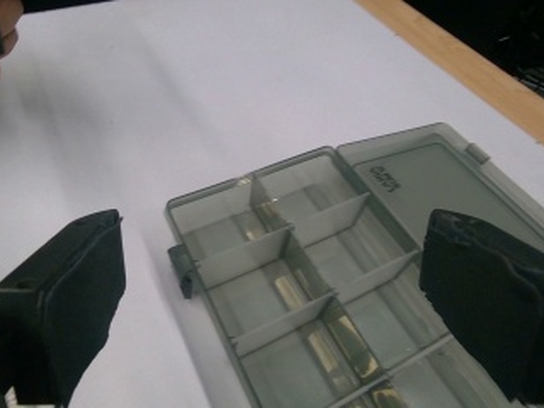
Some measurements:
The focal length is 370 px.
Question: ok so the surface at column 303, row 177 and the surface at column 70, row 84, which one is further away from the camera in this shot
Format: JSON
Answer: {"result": "surface at column 70, row 84"}

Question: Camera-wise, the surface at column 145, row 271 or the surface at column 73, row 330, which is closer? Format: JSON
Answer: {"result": "surface at column 73, row 330"}

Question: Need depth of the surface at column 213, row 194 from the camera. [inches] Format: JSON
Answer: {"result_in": 9.8}

